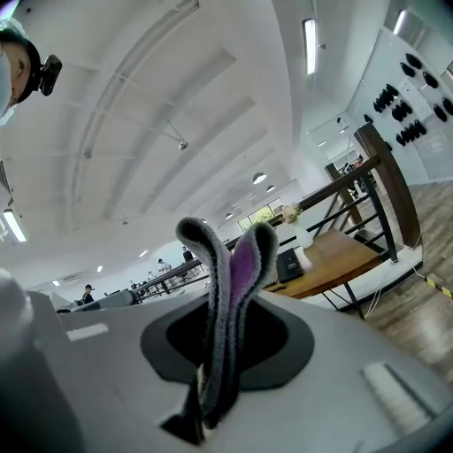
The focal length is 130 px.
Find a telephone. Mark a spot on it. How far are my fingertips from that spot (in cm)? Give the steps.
Where the fingertips would meet: pixel (222, 288), depth ≈ 10.7 cm
Telephone: pixel (288, 264), depth ≈ 82.9 cm
Ahead = object depth − fingertip depth = 82.9 − 10.7 = 72.2 cm
Right of the fingertips ≈ 39.0 cm
Down from the fingertips ≈ 21.3 cm
Total distance = √(ahead² + right² + down²) = √(72.2² + 39.0² + 21.3²) = 84.8 cm
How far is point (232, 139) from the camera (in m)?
4.323
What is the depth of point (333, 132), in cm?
312.0
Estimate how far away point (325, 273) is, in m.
0.603
